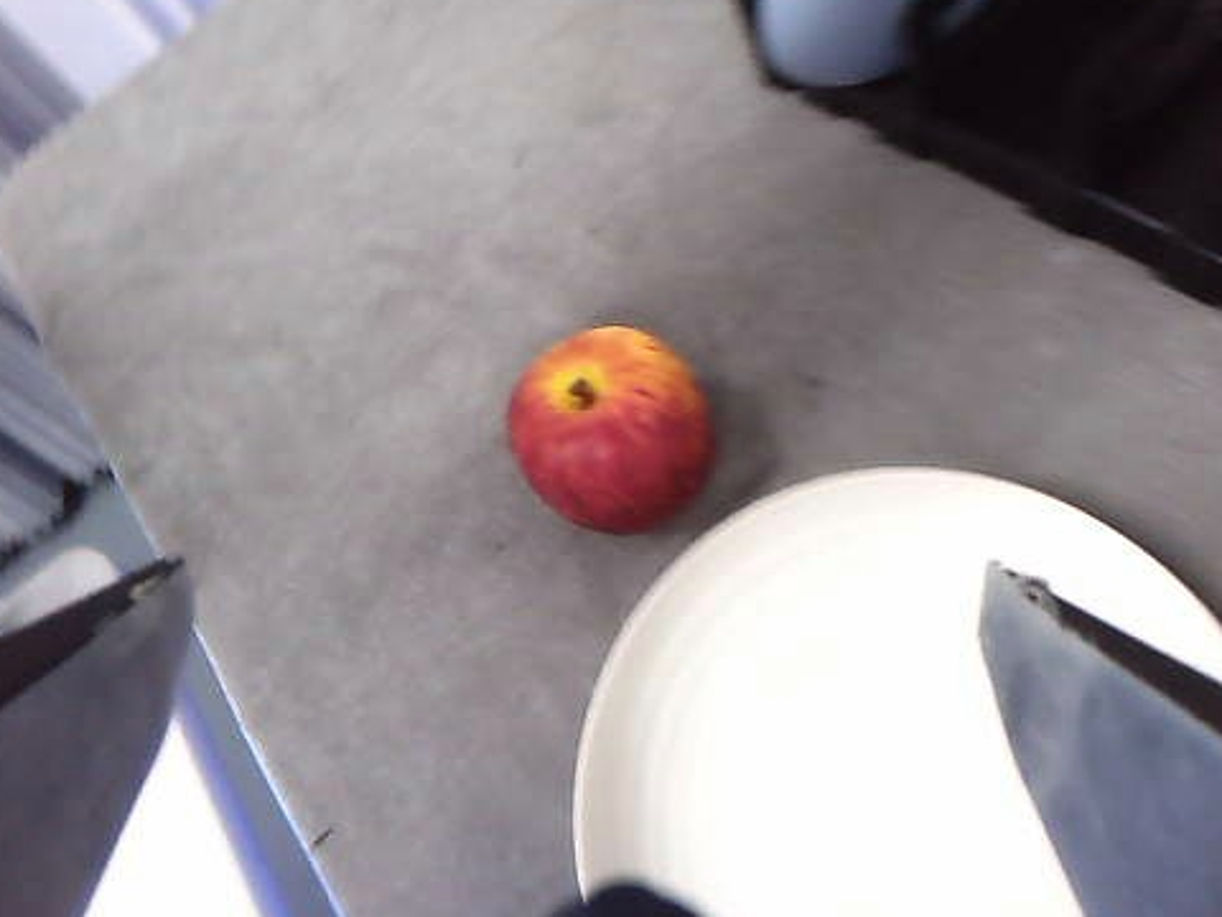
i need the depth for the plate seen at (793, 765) 14.5 inches
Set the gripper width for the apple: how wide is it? 2.8 inches
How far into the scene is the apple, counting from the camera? 15.6 inches
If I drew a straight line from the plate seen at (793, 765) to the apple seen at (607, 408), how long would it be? 5.2 inches
